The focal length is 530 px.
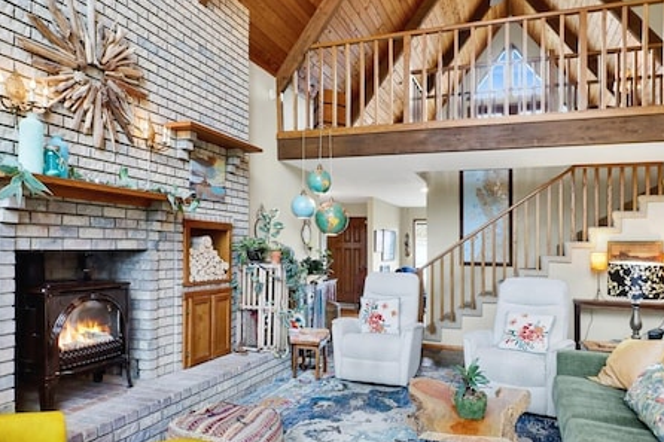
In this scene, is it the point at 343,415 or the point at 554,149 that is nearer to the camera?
the point at 343,415

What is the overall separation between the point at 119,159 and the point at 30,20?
1.03 m

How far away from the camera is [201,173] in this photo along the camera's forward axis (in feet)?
15.3

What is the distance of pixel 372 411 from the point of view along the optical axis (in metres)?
4.09

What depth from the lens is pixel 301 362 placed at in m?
5.41

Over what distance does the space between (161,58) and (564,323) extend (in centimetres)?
382

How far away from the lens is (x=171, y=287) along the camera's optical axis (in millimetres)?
4131

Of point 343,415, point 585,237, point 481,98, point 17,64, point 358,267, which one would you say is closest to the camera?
point 17,64

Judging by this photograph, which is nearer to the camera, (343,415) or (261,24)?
(343,415)

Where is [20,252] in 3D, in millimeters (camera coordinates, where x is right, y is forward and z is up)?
(-1834, 3159, -179)

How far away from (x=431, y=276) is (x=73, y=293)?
4231 mm

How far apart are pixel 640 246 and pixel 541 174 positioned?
2056 millimetres

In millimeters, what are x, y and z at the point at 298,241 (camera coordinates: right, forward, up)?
(-412, 6580, -251)

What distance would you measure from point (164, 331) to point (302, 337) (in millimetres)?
1440

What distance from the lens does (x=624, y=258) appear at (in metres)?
5.68

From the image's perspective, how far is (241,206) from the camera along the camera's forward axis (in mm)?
5310

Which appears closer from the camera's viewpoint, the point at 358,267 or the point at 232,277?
the point at 232,277

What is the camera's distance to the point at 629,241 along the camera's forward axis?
5.75 meters

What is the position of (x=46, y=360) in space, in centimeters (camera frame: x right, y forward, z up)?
(-162, 309, -79)

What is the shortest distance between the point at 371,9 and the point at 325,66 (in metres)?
0.98

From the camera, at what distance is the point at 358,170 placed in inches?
253

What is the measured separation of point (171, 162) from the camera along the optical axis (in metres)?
4.21

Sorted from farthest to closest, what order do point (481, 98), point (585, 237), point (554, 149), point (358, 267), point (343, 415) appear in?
1. point (358, 267)
2. point (481, 98)
3. point (585, 237)
4. point (554, 149)
5. point (343, 415)
